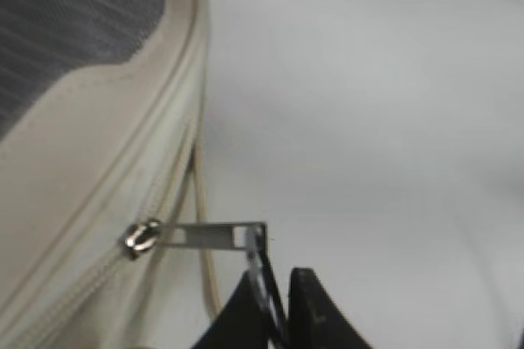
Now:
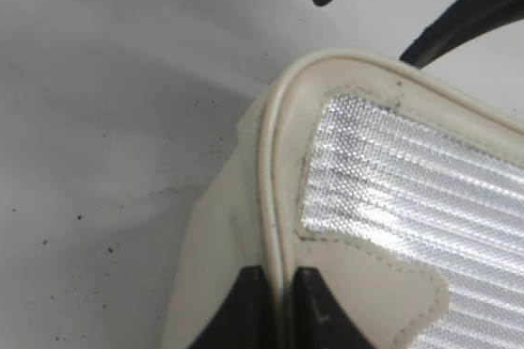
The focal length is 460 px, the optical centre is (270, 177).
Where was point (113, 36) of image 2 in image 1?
out of view
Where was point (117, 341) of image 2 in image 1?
out of view
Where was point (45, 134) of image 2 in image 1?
out of view
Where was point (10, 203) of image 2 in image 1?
out of view
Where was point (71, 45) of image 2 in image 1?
out of view
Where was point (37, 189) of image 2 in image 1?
out of view
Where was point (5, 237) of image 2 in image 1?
out of view
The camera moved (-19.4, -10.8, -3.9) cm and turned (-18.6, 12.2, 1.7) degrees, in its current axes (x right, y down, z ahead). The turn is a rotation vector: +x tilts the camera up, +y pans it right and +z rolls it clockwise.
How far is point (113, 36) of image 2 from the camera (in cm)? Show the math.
Same point in image 1: out of view, so can't triangulate
Estimated depth ≈ 23.8 cm
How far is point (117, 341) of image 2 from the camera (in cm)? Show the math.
Same point in image 1: out of view, so can't triangulate
Estimated depth ≈ 21.9 cm
